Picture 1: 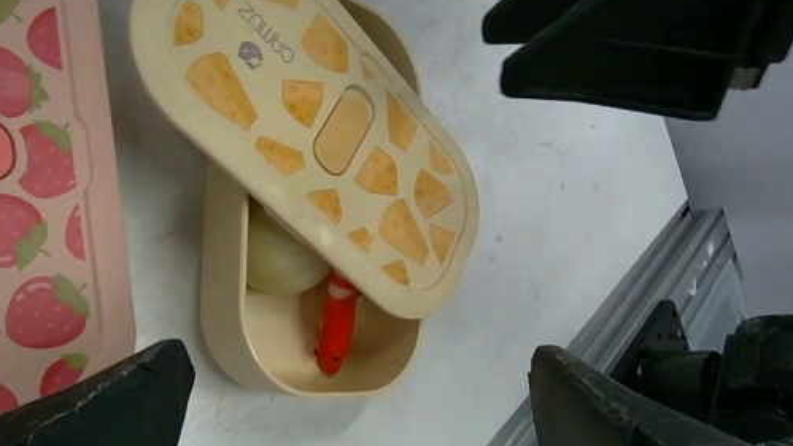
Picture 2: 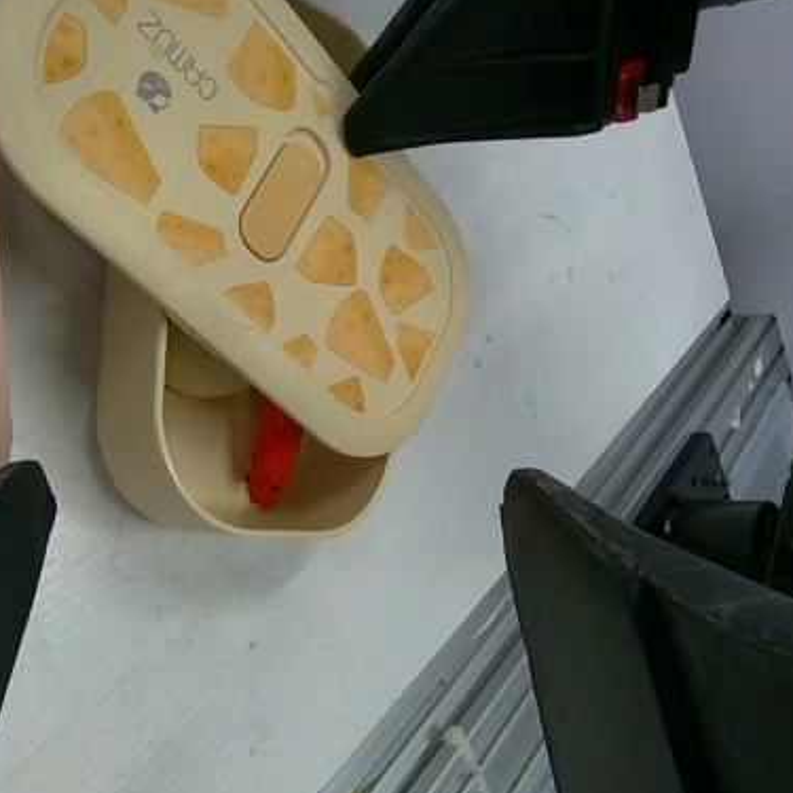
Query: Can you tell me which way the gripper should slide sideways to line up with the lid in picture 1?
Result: left
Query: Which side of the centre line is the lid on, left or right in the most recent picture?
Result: left
